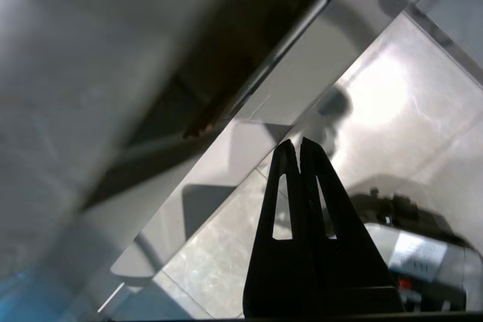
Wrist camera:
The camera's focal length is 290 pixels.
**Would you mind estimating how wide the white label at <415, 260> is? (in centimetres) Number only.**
11

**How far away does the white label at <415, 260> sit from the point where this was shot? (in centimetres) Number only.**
66

